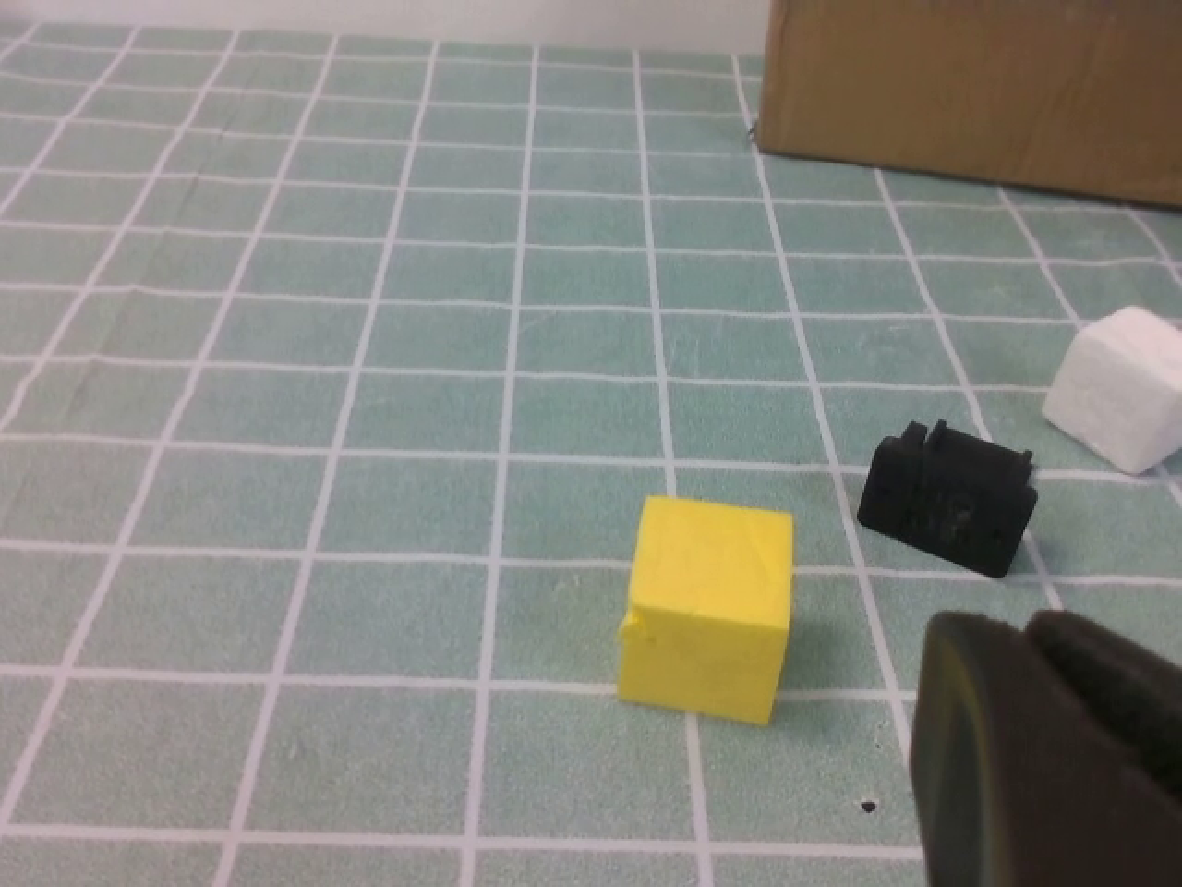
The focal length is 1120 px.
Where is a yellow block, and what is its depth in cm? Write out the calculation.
Pixel: (706, 601)
Edge pixels: (691, 713), (725, 505)
Apparent size = √((725 − 691)² + (713 − 505)²) = 211 px
Physical size ≈ 4.8 cm
Depth = focal length × physical size / apparent size = 1120 × 4.8 / 211 = 25.5 cm
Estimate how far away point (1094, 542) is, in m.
0.31
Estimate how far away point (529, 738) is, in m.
0.25
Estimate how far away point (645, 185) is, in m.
0.46
